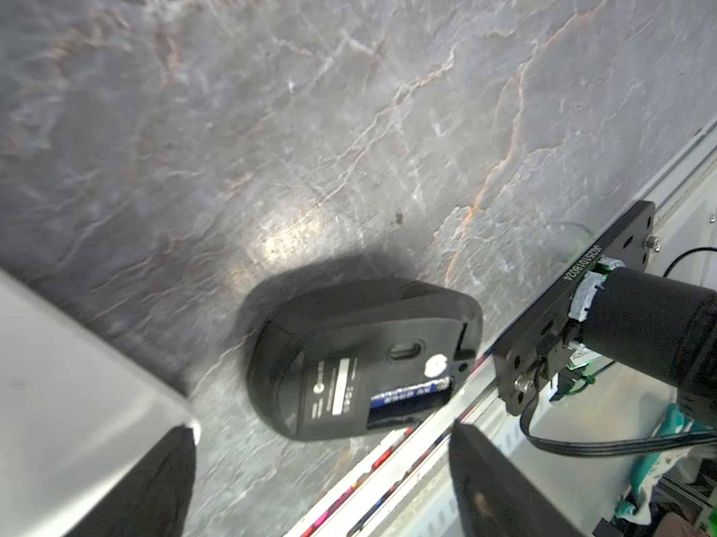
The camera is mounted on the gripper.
Is the surface at <595, 276> nearer to the camera than the surface at <336, 141>, or the other way round? The surface at <336, 141> is nearer the lens.
What's the z-distance of the black mouse at pixel <361, 360> from the camera? The camera is 11.7 centimeters from the black mouse at pixel <361, 360>.
I'd like the distance from the camera to the surface at <422, 477>. Maybe 22.8 centimeters.
the surface at <649, 479> further from lens than the surface at <2, 250>
Return a boolean. True
what is distance of the surface at <593, 13> to the camera That's 19.1 centimeters.
